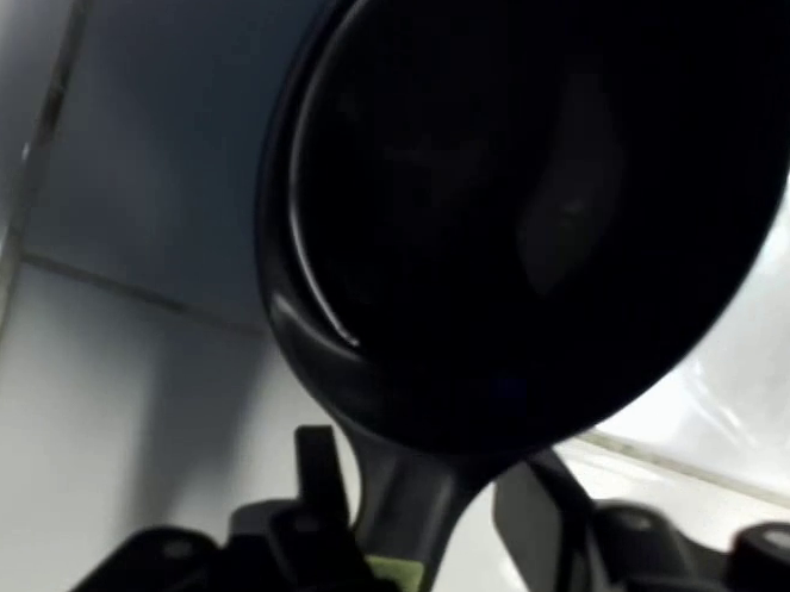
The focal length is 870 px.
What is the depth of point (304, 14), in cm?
15.0
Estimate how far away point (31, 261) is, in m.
0.167
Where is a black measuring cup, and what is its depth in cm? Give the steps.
Position in the image: (537, 117)
Opposite edges: (261, 275), (745, 275)
Size in pixels = 745 - 261 = 484 px
Actual size ≈ 7.8 cm
Depth = focal length · actual size / size in pixels = 870 · 7.8 / 484 = 14.0 cm
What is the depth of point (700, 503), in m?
0.214
